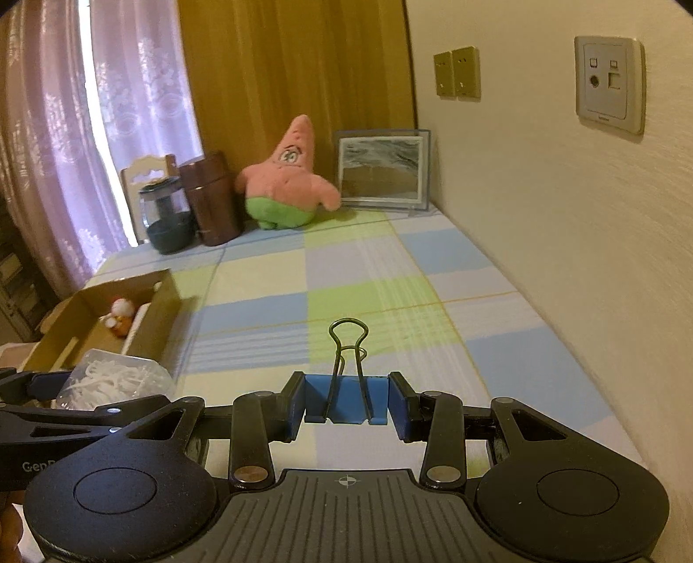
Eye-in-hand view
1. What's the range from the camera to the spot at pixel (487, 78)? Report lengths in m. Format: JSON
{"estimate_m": 0.371}
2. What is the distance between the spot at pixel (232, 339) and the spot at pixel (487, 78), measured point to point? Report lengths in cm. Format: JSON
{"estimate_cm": 50.6}
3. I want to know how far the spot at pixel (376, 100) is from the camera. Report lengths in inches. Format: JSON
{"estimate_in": 26.3}
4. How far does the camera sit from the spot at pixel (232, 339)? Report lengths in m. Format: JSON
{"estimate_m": 0.409}
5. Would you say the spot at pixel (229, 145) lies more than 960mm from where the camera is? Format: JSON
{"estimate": false}
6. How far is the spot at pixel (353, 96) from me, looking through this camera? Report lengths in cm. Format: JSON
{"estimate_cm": 65.8}
